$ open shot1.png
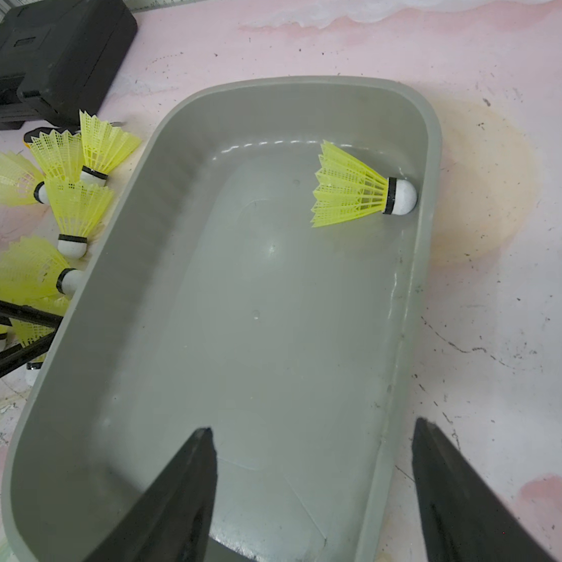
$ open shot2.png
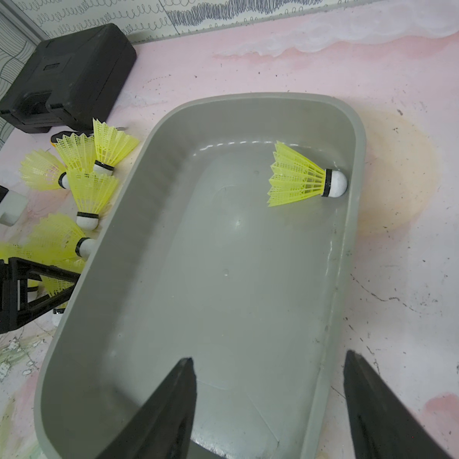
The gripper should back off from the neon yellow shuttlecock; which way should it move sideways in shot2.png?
Right

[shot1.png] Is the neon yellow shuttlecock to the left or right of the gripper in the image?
Left

